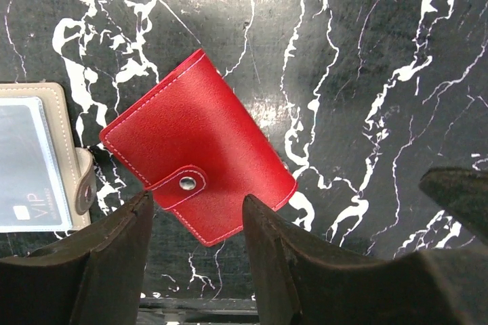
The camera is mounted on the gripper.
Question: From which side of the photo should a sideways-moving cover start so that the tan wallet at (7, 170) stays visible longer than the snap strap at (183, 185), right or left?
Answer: right

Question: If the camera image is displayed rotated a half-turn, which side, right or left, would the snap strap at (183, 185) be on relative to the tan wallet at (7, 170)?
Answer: left

